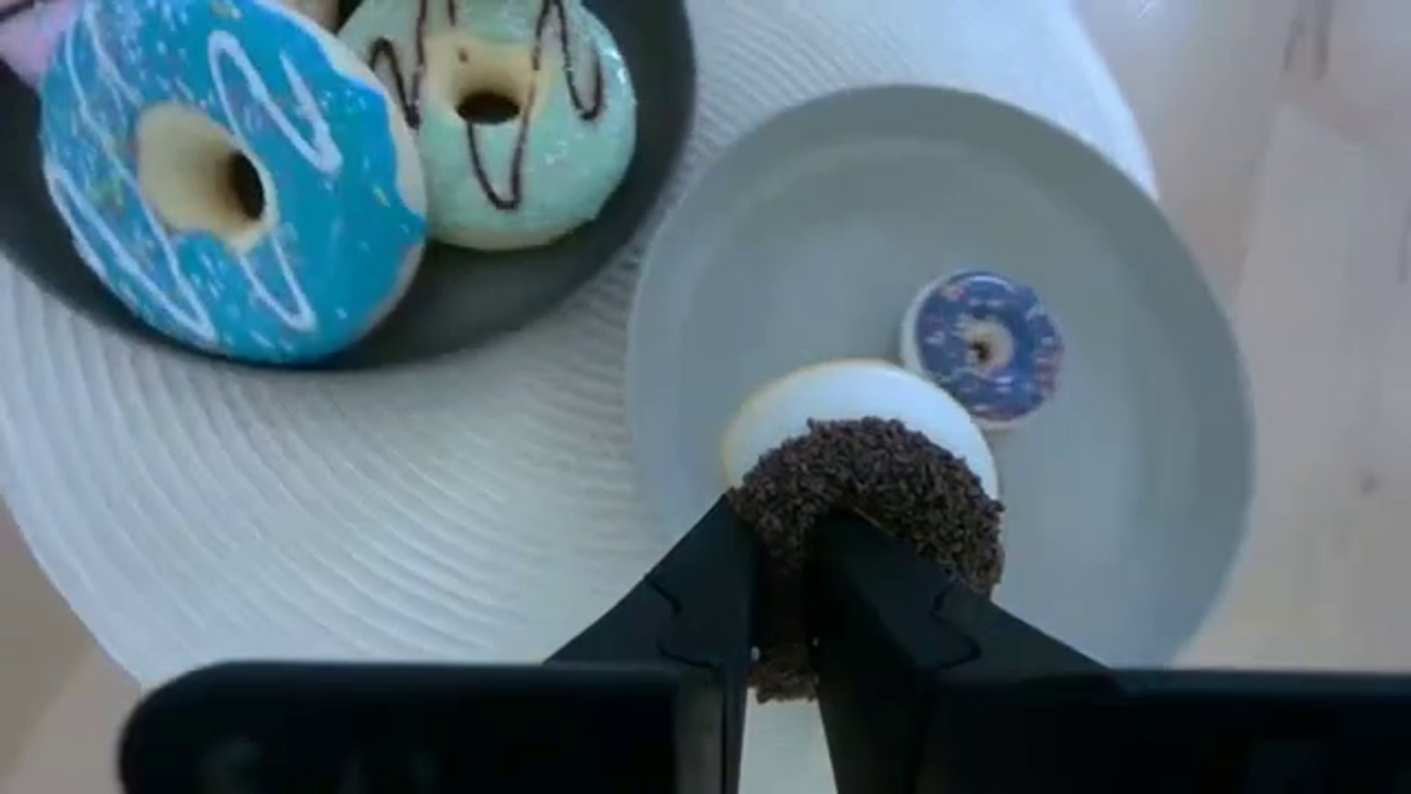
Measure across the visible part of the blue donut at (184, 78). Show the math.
Real span ~ 8.2 cm
Opposite edges: (47, 181), (422, 181)
Span in pixels = 422 - 47 = 375 px
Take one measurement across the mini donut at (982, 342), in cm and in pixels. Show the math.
Real span ~ 4.7 cm
Opposite edges: (924, 292), (1051, 393)
Span in pixels = sqrt((1051 - 924)**2 + (393 - 292)**2) = 162 px
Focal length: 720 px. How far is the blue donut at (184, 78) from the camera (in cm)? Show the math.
Distance from the camera = focal length * real span / span in pixels = 720 * 8.2 / 375 = 15.7 cm
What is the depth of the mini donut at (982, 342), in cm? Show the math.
Distance from the camera = focal length * real span / span in pixels = 720 * 4.7 / 162 = 20.9 cm
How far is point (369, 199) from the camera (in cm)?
15.8
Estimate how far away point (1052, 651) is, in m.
0.06
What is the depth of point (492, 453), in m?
0.20
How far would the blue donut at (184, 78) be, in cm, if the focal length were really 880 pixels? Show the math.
Distance from the camera = focal length * real span / span in pixels = 880 * 8.2 / 375 = 19.2 cm
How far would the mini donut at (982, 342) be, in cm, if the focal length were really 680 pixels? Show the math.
Distance from the camera = focal length * real span / span in pixels = 680 * 4.7 / 162 = 19.7 cm
